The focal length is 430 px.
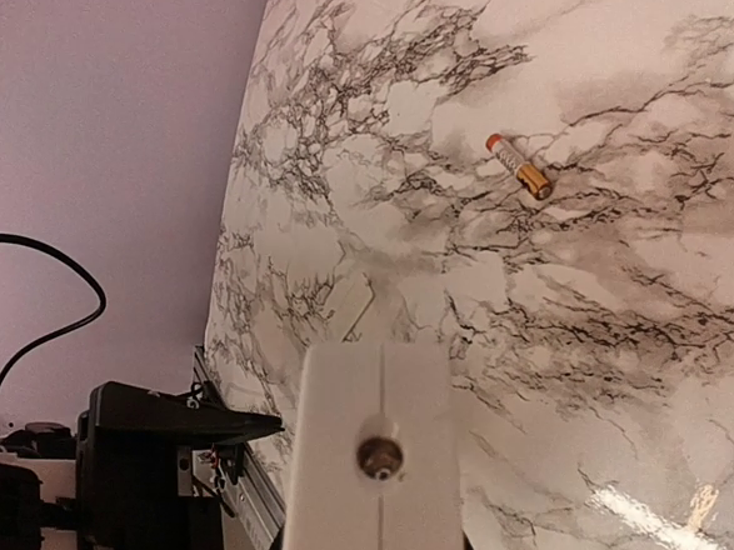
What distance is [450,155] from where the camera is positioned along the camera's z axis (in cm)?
23.6

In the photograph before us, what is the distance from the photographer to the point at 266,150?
0.50 m

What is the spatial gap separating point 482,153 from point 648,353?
131 mm

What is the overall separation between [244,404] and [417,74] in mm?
416

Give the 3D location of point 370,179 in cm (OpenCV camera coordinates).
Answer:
(0.3, -6.8, 30.4)

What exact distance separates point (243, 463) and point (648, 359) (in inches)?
19.21

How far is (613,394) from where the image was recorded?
5.77 inches

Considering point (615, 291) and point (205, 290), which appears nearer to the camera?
point (615, 291)

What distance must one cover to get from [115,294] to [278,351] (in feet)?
1.31

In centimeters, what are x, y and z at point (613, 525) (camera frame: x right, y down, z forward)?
(10.0, 10.0, 13.4)

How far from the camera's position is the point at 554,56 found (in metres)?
0.18

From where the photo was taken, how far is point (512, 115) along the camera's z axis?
0.20 metres

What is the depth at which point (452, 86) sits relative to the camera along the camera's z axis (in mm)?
238

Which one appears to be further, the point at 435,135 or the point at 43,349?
the point at 43,349

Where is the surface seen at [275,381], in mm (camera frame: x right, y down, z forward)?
(-92, 107, 418)

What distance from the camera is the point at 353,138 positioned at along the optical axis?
1.085 feet

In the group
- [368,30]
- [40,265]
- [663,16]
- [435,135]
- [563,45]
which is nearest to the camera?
[663,16]

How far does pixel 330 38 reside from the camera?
0.38 m

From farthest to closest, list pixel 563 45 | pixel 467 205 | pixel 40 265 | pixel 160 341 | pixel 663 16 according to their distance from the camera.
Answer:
pixel 160 341 → pixel 40 265 → pixel 467 205 → pixel 563 45 → pixel 663 16

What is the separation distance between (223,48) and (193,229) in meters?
0.32

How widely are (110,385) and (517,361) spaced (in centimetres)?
18.0

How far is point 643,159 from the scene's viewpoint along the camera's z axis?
14.2cm
